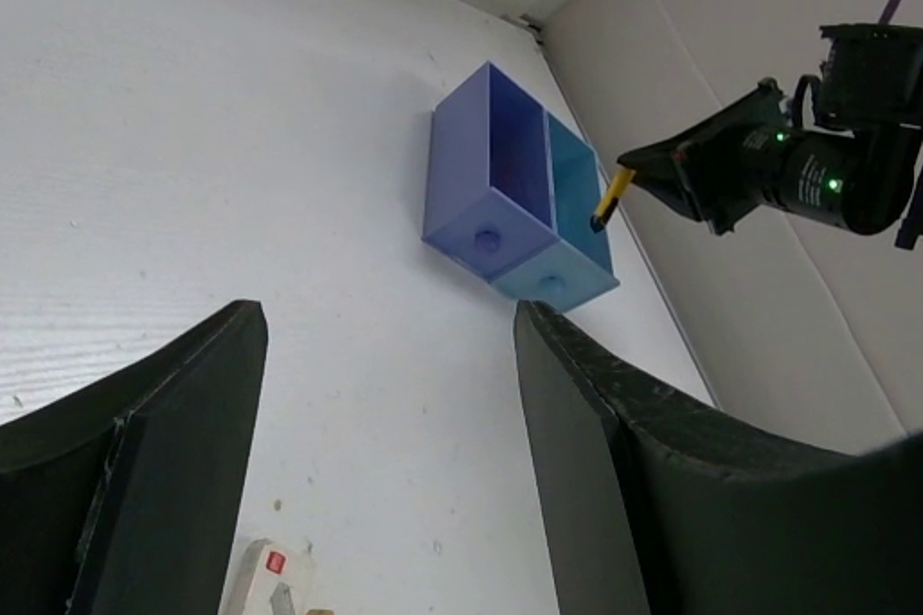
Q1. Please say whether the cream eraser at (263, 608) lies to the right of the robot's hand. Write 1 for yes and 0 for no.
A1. 0

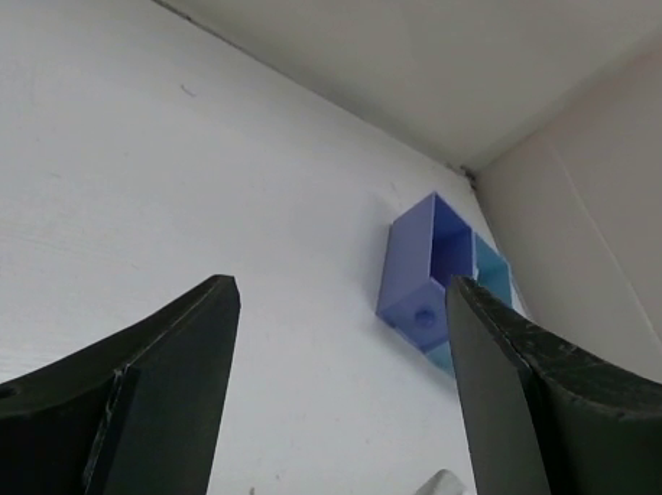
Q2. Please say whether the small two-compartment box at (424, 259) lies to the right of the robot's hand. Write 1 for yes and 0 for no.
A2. 1

